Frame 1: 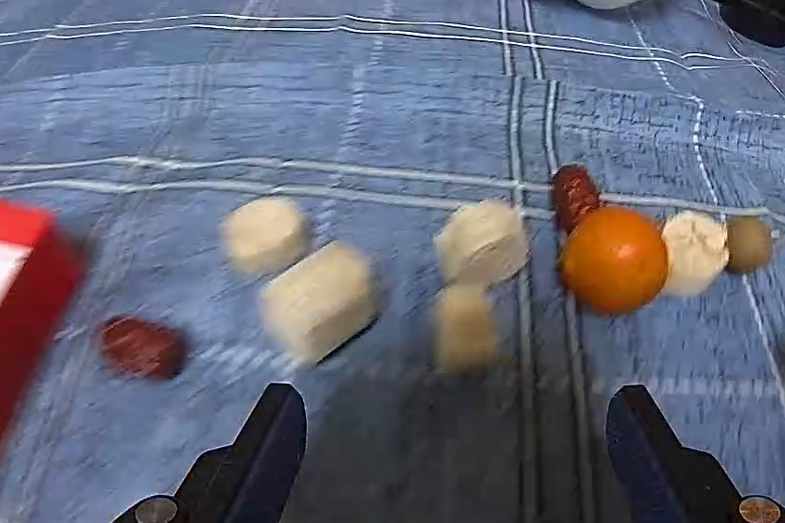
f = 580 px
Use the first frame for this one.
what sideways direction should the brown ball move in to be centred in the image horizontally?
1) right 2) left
2
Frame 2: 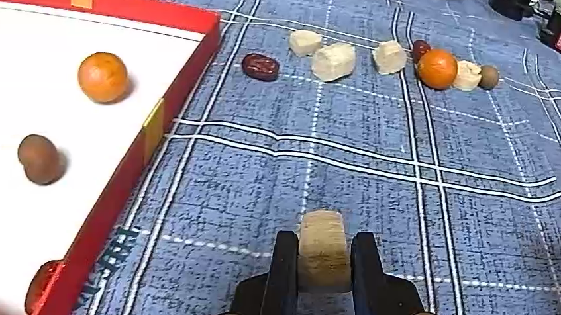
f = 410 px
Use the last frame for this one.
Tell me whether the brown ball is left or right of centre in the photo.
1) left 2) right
1
